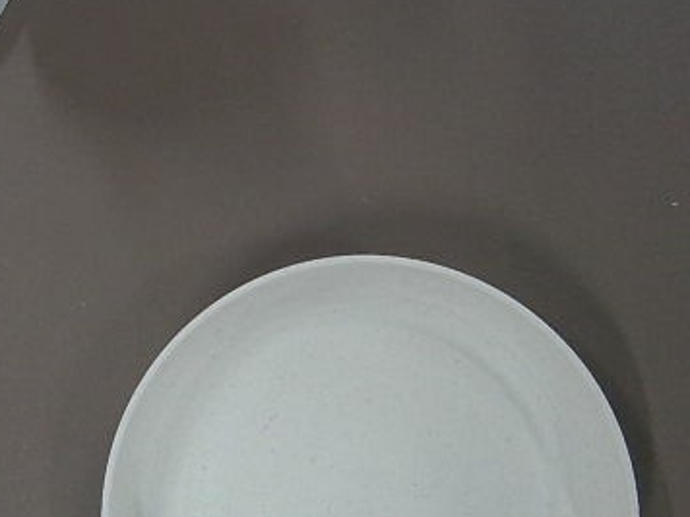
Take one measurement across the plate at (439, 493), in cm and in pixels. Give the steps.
Real size ≈ 20.1 cm
Edge pixels: (103, 493), (634, 493)
Size in the image = 634 - 103 = 531 px
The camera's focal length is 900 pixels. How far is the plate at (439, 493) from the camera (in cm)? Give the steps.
Depth = focal length · real size / size in the image = 900 · 20.1 / 531 = 34.1 cm
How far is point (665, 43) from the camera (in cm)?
37.1
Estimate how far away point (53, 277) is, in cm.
37.5
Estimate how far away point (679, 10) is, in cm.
37.1
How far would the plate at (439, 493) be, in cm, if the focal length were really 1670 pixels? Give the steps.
Depth = focal length · real size / size in the image = 1670 · 20.1 / 531 = 63.2 cm
